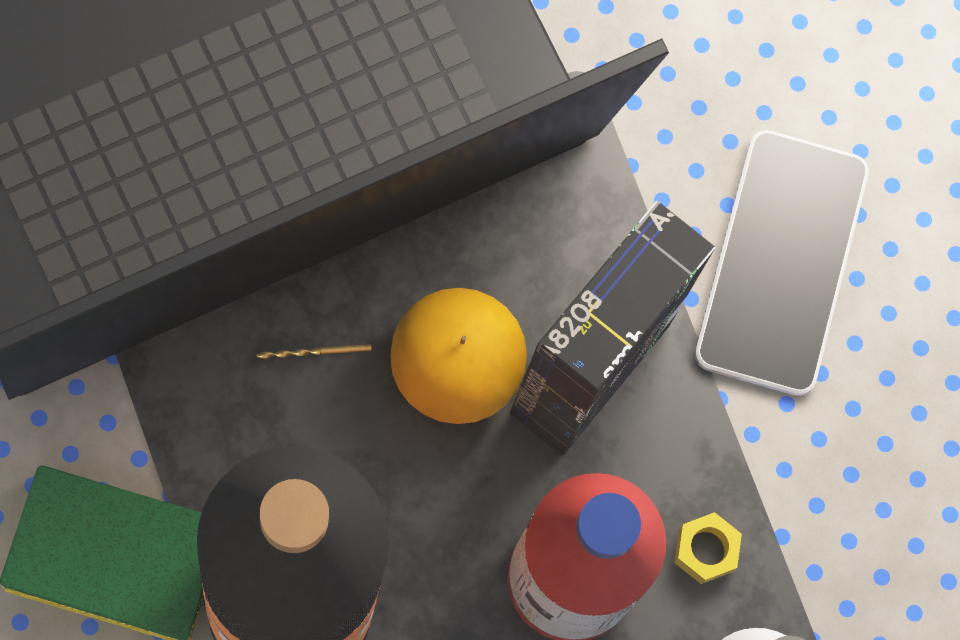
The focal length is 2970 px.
What's the as-the-crow-flies distance from pixel (x=53, y=373) to the laptop at (x=245, y=140)? Reply in plain English.
Answer:
Going straight from pixel (x=53, y=373) to the laptop at (x=245, y=140) covers 0.17 metres.
How far is the bottle at (x=586, y=557) away from the nut at (x=722, y=533)? Reply in plain English.
Answer:
The bottle at (x=586, y=557) and the nut at (x=722, y=533) sit about 0.18 metres from each other.
For the log: distance between pixel (x=784, y=322) and pixel (x=717, y=267)? Reply in plain English.
Answer:
In the real scene, pixel (x=784, y=322) and pixel (x=717, y=267) are separated by 0.05 metres, point to point.
Find the distance between the bottle at (x=586, y=557) and the camera. Reply in plain English.
Answer:
The bottle at (x=586, y=557) is at a depth of 1.44 metres.
Please report the distance between the lens and the nut at (x=722, y=533). Reply in plain English.
Answer:
In camera coordinates, the nut at (x=722, y=533) has a depth of 1.60 metres.
What's the depth of the laptop at (x=245, y=140) in this frame? Reply in plain English.
Answer:
The range from the camera to the laptop at (x=245, y=140) is 1.63 metres.
Say the depth of pixel (x=120, y=221). Reply in plain English.
Answer:
The estimated depth of pixel (x=120, y=221) from the camera is 1.61 metres.
How far off is pixel (x=784, y=322) from whoever took this picture? Reply in plain English.
Answer:
Seen from the camera, pixel (x=784, y=322) lies at a depth of 1.63 metres.
